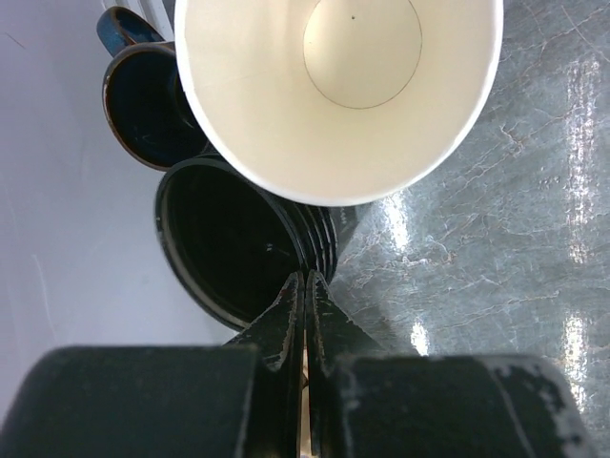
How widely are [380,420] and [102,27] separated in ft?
0.74

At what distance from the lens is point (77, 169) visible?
0.834 feet

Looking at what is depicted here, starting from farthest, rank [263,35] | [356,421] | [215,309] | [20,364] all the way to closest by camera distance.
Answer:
[20,364] > [215,309] > [263,35] > [356,421]

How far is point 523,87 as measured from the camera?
21.7 centimetres

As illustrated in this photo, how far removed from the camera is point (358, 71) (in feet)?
0.65

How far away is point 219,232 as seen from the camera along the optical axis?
0.639 ft

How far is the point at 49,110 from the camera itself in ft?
0.78

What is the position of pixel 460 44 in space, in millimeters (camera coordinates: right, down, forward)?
(47, -58, 116)

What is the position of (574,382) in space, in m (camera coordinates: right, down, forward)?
(0.215, 0.124, 0.301)

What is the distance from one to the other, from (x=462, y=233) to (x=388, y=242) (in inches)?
2.09

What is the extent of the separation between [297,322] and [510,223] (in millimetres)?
216

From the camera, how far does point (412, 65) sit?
0.635 feet

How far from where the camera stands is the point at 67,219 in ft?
0.80

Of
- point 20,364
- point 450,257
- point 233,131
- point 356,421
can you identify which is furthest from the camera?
point 450,257

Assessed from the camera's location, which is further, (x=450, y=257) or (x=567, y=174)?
(x=450, y=257)

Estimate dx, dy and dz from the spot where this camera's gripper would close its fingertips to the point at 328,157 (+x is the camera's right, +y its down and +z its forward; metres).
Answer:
(0.008, -0.046, -0.008)

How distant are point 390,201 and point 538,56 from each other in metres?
0.12

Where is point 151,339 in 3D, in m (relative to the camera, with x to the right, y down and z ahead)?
(-0.130, 0.088, 0.302)

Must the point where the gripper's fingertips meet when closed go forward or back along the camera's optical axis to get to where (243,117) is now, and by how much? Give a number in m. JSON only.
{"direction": "back", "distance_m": 0.020}

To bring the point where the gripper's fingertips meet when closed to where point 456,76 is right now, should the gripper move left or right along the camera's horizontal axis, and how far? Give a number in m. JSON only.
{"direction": "right", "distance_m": 0.048}

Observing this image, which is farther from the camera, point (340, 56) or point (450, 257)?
point (450, 257)

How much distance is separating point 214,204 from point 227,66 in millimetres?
80

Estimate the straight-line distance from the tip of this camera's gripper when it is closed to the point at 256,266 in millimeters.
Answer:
57

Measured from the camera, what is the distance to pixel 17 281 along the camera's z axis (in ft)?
0.69

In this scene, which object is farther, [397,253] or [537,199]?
[397,253]

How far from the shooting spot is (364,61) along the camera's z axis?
0.20m

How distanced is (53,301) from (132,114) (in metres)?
0.13
